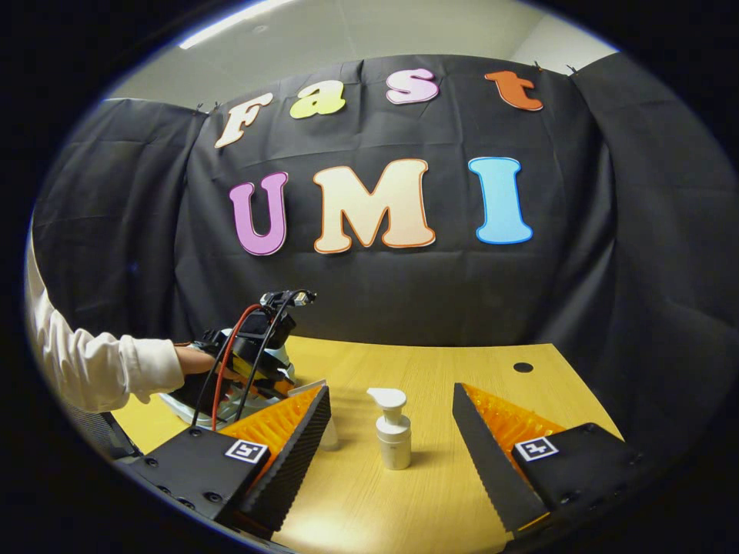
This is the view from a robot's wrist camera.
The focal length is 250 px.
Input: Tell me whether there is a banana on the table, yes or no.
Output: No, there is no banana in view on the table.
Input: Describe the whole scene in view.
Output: A gripper with orange and black fingers faces a light wooden table with a white pump bottle standing on it. On the left, an arm in a light sleeve holds a black device with red and black cables. Behind the table, a dark curtain carries colorful letters reading "Fast UMI".
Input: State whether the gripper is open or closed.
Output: The gripper is open.
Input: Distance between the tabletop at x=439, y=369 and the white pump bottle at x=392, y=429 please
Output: 14.4in
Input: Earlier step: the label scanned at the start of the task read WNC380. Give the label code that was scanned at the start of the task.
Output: WNC380
